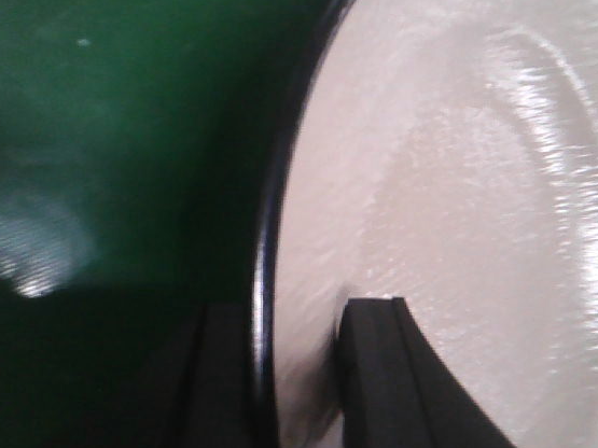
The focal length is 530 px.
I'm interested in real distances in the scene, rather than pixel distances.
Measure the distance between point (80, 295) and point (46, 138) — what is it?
33 millimetres

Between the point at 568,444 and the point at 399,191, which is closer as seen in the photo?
the point at 399,191

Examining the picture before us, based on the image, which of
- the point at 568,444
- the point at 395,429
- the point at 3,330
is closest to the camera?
the point at 395,429

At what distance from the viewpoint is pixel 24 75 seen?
0.347 feet

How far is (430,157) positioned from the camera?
14.9 centimetres

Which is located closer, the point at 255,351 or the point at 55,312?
the point at 255,351

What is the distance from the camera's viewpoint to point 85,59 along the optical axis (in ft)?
0.372

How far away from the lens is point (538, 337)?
0.599 ft

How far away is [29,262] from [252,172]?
55mm

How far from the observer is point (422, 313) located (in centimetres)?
15.0

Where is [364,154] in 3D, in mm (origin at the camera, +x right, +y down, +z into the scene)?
(16, -17, 127)

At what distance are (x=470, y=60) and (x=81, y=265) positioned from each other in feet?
0.384

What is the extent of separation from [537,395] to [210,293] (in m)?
0.117

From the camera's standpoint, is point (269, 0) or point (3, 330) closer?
point (3, 330)

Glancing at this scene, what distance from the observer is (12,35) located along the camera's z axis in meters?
0.105

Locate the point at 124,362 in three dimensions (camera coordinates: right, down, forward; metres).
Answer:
(-0.038, 0.030, 0.119)

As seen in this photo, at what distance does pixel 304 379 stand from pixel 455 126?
9.2cm

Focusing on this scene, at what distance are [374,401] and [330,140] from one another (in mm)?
56

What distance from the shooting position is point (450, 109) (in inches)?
6.01

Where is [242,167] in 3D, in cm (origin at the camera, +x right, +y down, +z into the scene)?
(-1.4, -1.4, 13.5)

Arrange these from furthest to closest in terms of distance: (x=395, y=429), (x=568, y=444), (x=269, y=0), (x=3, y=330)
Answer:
(x=568, y=444) → (x=269, y=0) → (x=3, y=330) → (x=395, y=429)

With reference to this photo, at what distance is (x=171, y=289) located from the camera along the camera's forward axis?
12.5cm

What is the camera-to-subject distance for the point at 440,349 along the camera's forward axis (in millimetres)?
154
